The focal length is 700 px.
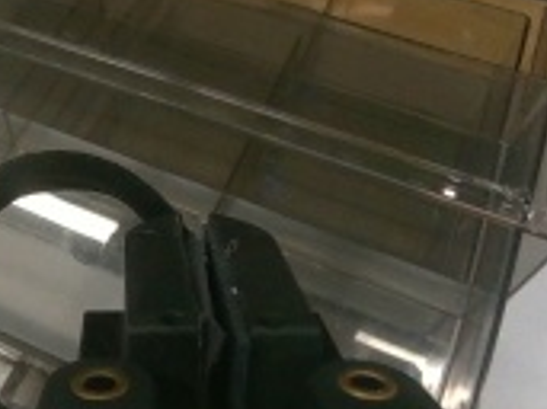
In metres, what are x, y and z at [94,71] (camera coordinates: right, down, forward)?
(-0.050, -0.038, 0.192)

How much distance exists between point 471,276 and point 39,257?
0.163 metres

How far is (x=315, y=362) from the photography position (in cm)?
8.1

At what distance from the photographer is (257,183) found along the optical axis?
20.0cm

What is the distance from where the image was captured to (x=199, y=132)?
0.658 ft

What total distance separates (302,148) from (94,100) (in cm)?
6.3

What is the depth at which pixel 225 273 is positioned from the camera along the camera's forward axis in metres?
0.094

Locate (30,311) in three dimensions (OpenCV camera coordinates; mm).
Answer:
(-94, 42, 257)

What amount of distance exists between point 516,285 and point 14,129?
148mm

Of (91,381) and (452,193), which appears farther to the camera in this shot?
(452,193)

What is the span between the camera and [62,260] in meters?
0.271

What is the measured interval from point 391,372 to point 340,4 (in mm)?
242

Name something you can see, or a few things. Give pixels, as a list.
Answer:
- box (340,49)

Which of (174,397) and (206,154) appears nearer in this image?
(174,397)

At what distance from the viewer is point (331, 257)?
20.6cm

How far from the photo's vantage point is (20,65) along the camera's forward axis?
201mm

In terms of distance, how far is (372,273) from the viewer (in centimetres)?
20.5

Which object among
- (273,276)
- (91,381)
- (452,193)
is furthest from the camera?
(452,193)
